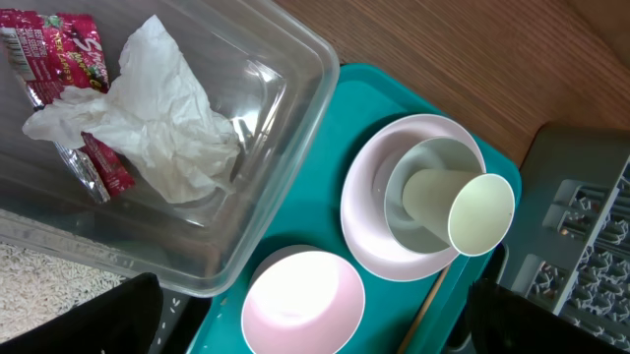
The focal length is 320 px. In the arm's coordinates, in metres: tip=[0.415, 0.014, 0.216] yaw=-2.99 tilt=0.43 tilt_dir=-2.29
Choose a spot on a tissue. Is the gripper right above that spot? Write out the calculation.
Tissue: at (152, 118)
Spot straight below the gripper: (237, 173)
Gap right in the image ≈ -0.065 m
Gap up in the image ≈ 0.050 m
Image right, in the arm's axes = (cos(yaw), sin(yaw)) = (cos(-2.99), sin(-2.99)) = (-0.989, -0.151)
Image up, in the arm's axes = (-sin(yaw), cos(yaw)) = (0.151, -0.989)
Move = gap right · image right + gap up · image up = -0.065 · (-0.989, -0.151) + 0.050 · (0.151, -0.989) = (0.072, -0.040) m
New position = tip + move = (0.415, 0.014) + (0.072, -0.040) = (0.487, -0.026) m
Distance to move = √(0.072² + (-0.040)²) = 0.082 m
Lined up (within 0.02 m)? 0.082 ≥ 0.02, so no
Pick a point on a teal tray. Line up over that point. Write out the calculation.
Teal tray: at (372, 99)
Spot straight below the gripper: (237, 173)
Gap right in the image ≈ 0.139 m
Gap up in the image ≈ 0.072 m
Image right, in the arm's axes = (cos(yaw), sin(yaw)) = (cos(-2.99), sin(-2.99)) = (-0.989, -0.151)
Image up, in the arm's axes = (-sin(yaw), cos(yaw)) = (0.151, -0.989)
Move = gap right · image right + gap up · image up = 0.139 · (-0.989, -0.151) + 0.072 · (0.151, -0.989) = (-0.127, -0.092) m
New position = tip + move = (0.415, 0.014) + (-0.127, -0.092) = (0.288, -0.078) m
Distance to move = √((-0.127)² + (-0.092)²) = 0.157 m
Lined up already (within 0.02 m)? 0.157 ≥ 0.02, so no
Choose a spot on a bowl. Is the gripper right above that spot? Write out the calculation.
Bowl: at (305, 299)
Spot straight below the gripper: (237, 173)
Gap right in the image ≈ 0.064 m
Gap up in the image ≈ -0.136 m
Image right, in the arm's axes = (cos(yaw), sin(yaw)) = (cos(-2.99), sin(-2.99)) = (-0.989, -0.151)
Image up, in the arm's axes = (-sin(yaw), cos(yaw)) = (0.151, -0.989)
Move = gap right · image right + gap up · image up = 0.064 · (-0.989, -0.151) + (-0.136) · (0.151, -0.989) = (-0.084, 0.125) m
New position = tip + move = (0.415, 0.014) + (-0.084, 0.125) = (0.331, 0.139) m
Distance to move = √((-0.084)² + 0.125²) = 0.151 m
Lined up (within 0.02 m)? 0.151 ≥ 0.02, so no
